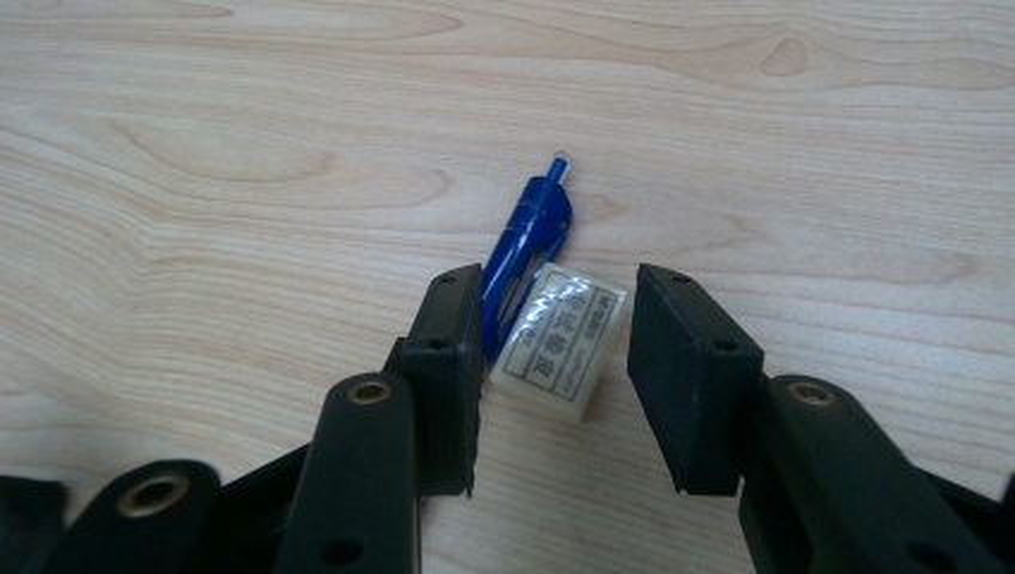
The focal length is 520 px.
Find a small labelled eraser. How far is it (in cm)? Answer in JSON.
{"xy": [546, 369], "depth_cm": 11.7}
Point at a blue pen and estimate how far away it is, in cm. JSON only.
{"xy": [537, 228], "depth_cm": 13.4}
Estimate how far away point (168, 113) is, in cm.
18.9
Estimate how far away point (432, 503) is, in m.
0.123
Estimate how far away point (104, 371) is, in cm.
15.3
